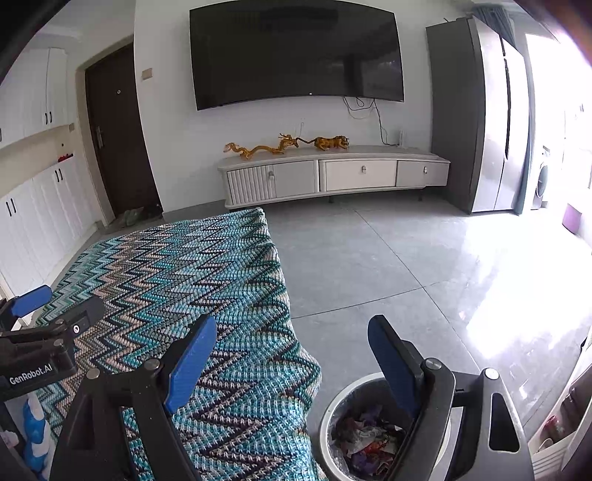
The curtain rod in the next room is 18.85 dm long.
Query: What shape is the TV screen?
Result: A wide rectangle
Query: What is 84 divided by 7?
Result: 84 divided by 7 is 12.
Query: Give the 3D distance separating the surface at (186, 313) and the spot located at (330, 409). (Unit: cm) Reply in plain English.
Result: The real-world distance between the surface at (186, 313) and the spot located at (330, 409) is approximately 29.2 cm.
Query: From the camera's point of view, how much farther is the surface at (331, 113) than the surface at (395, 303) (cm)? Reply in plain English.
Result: Behind the surface at (395, 303), at a greater camera distance, sits the surface at (331, 113), by 58.3 cm.
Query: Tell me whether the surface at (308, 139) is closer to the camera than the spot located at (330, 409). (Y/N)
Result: N
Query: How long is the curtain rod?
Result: The curtain rod is 18.85 dm long.
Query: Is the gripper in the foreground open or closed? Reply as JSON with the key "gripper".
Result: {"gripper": "open"}
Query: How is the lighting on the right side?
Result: The right side is very bright, with overexposed light and glare on the floor.
